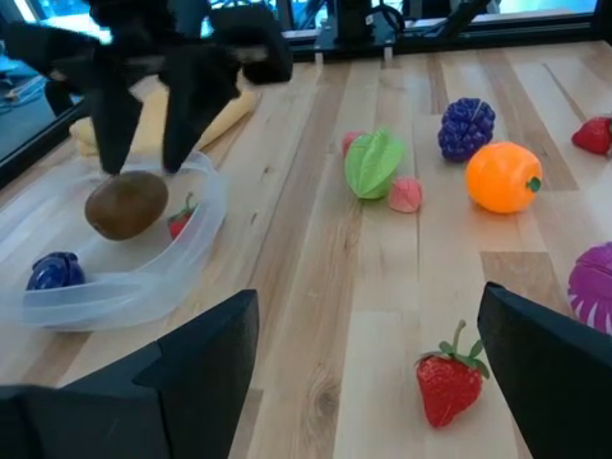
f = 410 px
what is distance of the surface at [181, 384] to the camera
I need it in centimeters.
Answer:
approx. 6.5 cm
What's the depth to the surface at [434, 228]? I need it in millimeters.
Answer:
approx. 316 mm
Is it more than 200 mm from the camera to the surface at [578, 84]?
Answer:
yep
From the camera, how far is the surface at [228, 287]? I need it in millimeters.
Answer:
approx. 302 mm
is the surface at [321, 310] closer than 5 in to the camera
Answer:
nope
